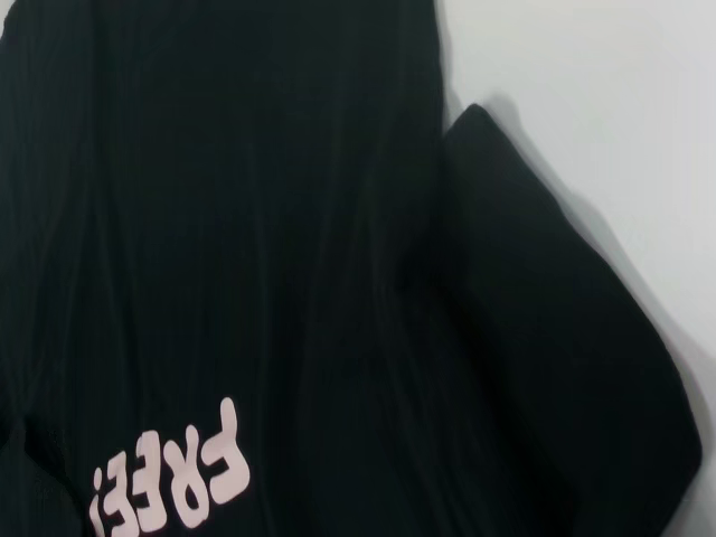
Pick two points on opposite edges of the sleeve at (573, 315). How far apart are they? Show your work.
Actual span ≈ 5.2 cm
Edges: (482, 362), (626, 289)
Span in the image = √((626 - 482)² + (362 - 289)²) = 161 px
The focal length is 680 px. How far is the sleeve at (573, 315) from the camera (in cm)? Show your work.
Depth = focal length × actual span / span in the image = 680 × 5.2 / 161 = 22.0 cm
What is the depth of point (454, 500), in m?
0.230
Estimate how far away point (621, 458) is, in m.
0.195
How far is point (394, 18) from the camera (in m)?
0.281
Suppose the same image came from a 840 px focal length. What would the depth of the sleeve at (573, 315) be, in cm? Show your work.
Depth = focal length × actual span / span in the image = 840 × 5.2 / 161 = 27.1 cm
